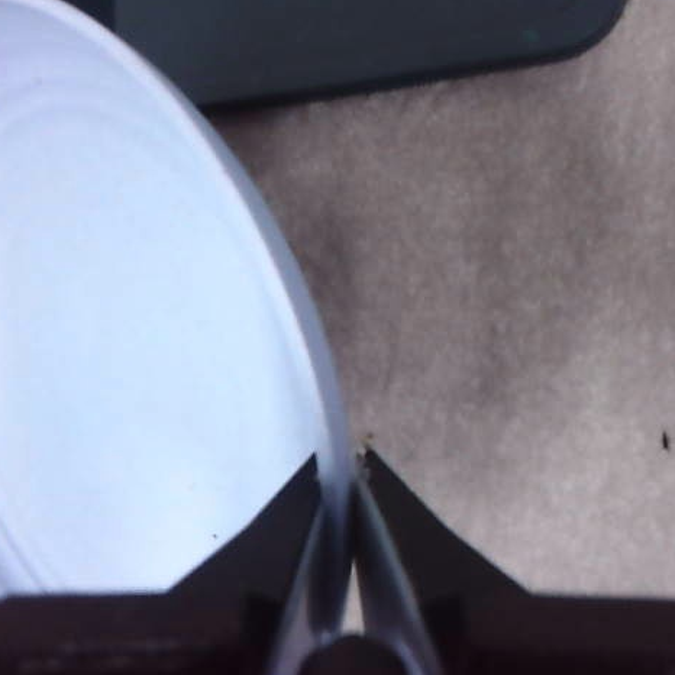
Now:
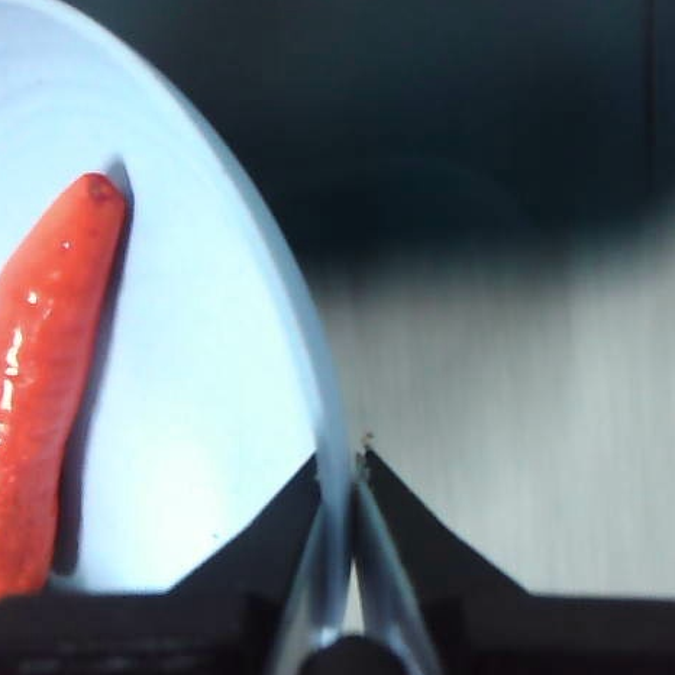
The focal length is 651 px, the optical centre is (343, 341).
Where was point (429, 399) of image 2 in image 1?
[394, 182]
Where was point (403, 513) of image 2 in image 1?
on the gripper
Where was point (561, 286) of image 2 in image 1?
[516, 68]
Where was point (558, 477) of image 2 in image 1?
[505, 239]
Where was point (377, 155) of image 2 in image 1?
out of view
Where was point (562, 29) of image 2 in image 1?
out of view
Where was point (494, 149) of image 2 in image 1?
out of view
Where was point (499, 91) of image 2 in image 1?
out of view
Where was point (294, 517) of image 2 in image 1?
on the gripper
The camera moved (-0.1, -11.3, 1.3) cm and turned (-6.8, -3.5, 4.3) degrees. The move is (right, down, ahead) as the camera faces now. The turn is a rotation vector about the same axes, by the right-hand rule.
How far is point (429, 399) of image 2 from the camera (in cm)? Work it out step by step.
In image 1: (394, 182)
Lens distortion: small
Corrected for the turn = (394, 182) rotated by (6.8, 3.5, -4.3) degrees = (421, 91)
Shift in y = 91 - 399 = -308 px
Pixels from centre = 91 - 341 = -250 px
Depth = (focal length × move down - pixels from centre × move ahead) / shift = (651 × (-11.3) - (-250) × 1.3) / (-308) = (-7356.3 - (-325)) / (-308) = -7031.3 / (-308) = 22.8 cm
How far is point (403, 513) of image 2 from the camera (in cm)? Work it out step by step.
In image 1: it moves with the camera, so can't triangulate
Estimated depth ≈ 10.1 cm
